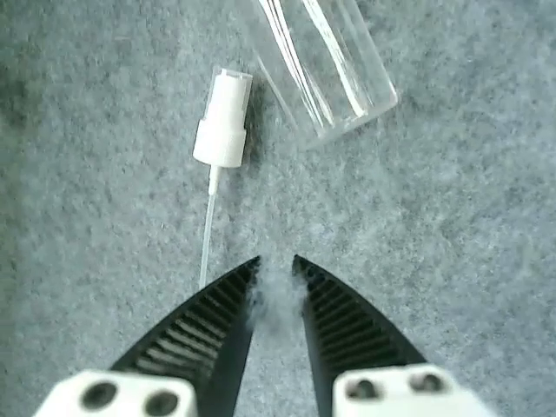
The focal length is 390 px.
Input: ok so the spot at <509, 250> and the spot at <169, 270>, which one is further away from the camera in this shot
Output: I think the spot at <169, 270>.
Input: Let me check the distance from the spot at <459, 163> to the spot at <509, 393>.
Output: It's about 118 mm.
Input: is the camera less than 500 mm away from the spot at <509, 393>
Answer yes or no.
Output: yes
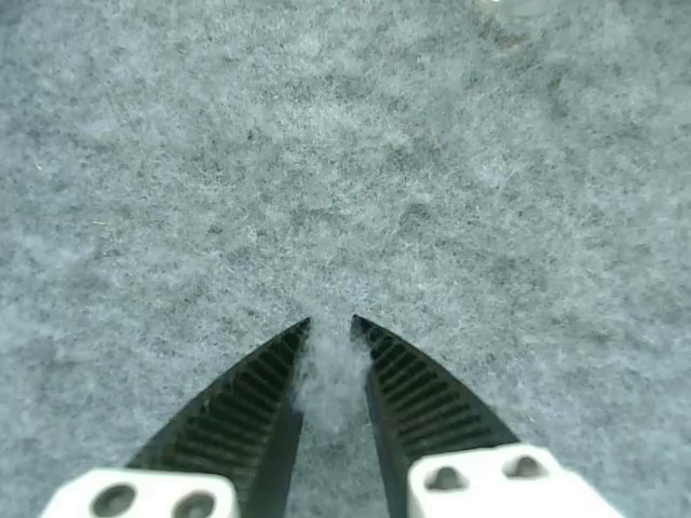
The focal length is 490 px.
Input: Let me check the distance from the spot at <618, 116> to the spot at <654, 441>.
Output: It's about 90 mm.
Input: is the camera less than 60 mm away from the spot at <618, 116>
Answer yes or no.
Output: no
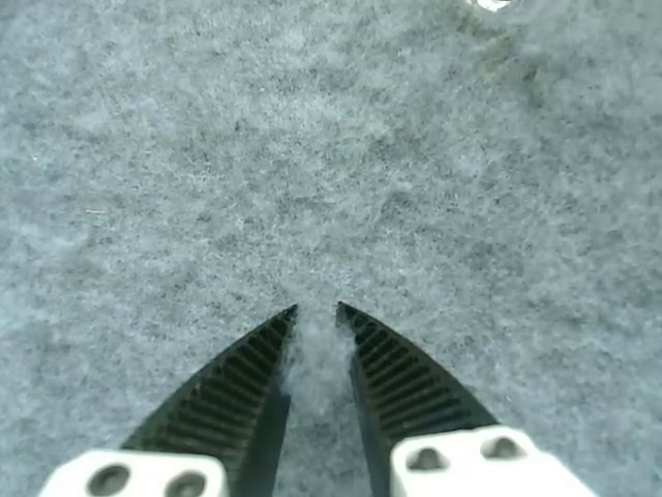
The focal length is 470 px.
Input: Let me check the distance from the spot at <40, 114> to the spot at <185, 181>.
Output: It's about 49 mm.
Input: is the camera less than 100 mm away from the spot at <40, 114>
Answer yes or no.
Output: no
